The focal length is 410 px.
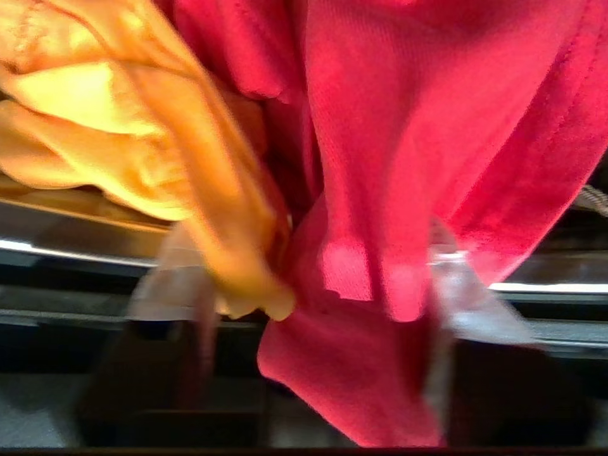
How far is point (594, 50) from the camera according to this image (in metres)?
0.098

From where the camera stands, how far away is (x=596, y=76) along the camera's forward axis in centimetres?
10.0

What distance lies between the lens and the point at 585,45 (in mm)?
98

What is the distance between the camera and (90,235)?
4.07 inches

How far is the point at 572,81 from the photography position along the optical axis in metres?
0.101

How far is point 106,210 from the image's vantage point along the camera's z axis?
109 millimetres

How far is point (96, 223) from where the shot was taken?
104 mm

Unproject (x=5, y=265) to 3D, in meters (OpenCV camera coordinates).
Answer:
(-0.077, 0.010, 0.099)

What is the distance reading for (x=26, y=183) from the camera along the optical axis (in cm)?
10.2

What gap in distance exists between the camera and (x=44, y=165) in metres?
0.101

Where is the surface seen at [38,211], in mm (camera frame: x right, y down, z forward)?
(-69, -4, 100)
